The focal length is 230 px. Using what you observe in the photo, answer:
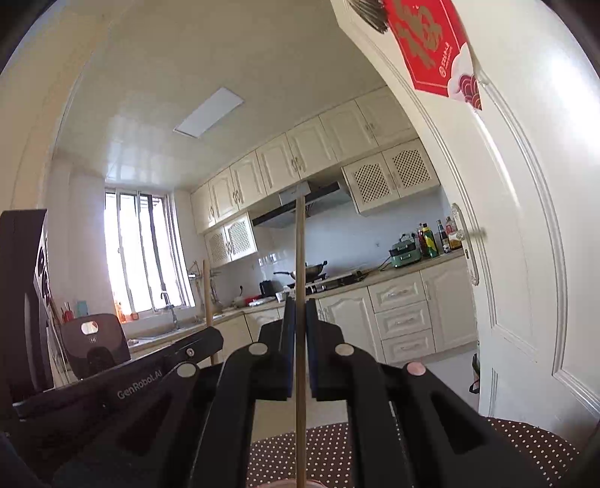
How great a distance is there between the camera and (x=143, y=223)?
206.1 centimetres

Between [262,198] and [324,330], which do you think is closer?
[324,330]

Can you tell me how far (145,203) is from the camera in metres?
2.126

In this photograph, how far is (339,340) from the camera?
0.084 metres

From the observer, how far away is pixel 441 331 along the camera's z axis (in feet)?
4.386

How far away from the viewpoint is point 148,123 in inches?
52.22

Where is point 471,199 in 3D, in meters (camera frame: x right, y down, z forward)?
(0.430, -0.116, 0.453)

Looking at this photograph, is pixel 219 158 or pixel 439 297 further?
pixel 219 158

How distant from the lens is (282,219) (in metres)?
2.169

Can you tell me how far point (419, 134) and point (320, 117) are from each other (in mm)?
1494

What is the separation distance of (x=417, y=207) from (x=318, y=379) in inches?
82.26

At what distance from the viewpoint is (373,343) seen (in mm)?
1564

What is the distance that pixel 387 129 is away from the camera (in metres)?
1.612

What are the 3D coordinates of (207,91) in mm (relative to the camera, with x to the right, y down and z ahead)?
(-644, -1090, 1284)

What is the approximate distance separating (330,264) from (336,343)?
215.8 cm

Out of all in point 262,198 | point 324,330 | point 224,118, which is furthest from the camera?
point 262,198

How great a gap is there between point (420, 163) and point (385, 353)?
1505 millimetres

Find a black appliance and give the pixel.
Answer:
(93, 345)
